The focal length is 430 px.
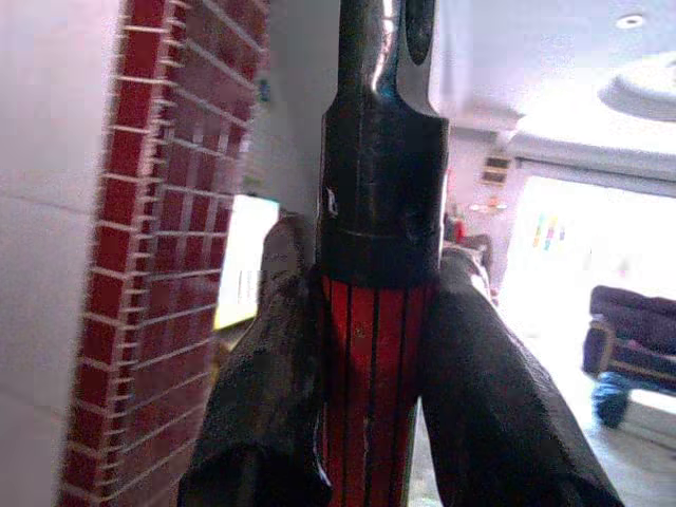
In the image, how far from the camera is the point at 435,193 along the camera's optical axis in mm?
64

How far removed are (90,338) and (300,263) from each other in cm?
48.3

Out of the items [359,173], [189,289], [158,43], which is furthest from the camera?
[189,289]

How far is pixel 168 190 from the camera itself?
18.59 inches

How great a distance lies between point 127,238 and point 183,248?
6.6 cm

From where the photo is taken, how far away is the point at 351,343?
7.5 centimetres

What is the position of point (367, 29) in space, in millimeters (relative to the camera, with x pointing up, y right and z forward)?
(33, 4, 62)

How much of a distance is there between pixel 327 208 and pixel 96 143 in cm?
48.5

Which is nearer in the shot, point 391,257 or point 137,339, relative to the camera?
point 391,257

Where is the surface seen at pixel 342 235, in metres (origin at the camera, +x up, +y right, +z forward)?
(0.003, 0.000, 0.071)

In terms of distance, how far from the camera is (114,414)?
1.521 feet

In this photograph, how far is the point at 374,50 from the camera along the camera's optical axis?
0.062 meters

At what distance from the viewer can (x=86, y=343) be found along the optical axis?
47.3 centimetres

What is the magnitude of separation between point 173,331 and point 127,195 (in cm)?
17.0

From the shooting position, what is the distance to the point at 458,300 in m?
0.070

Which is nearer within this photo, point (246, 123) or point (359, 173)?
point (359, 173)

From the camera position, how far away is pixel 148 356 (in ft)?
1.592

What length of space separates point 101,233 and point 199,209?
0.359 ft

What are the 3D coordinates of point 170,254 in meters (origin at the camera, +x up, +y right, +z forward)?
(-0.001, -0.195, 0.490)

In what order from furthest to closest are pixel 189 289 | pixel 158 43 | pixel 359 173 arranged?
pixel 189 289
pixel 158 43
pixel 359 173

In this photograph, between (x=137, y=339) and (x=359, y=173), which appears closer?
(x=359, y=173)

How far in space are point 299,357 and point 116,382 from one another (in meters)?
0.483

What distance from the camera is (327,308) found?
0.242ft
